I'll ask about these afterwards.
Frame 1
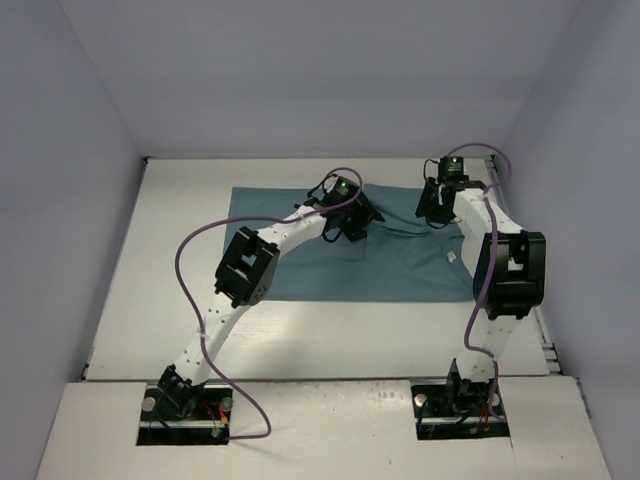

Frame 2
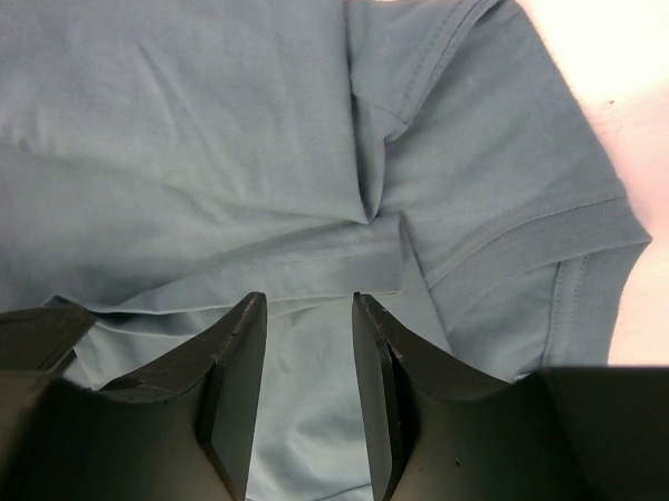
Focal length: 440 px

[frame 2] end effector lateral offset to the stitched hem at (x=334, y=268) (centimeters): right: 1.2
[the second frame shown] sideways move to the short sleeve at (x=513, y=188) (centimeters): right: 8.8
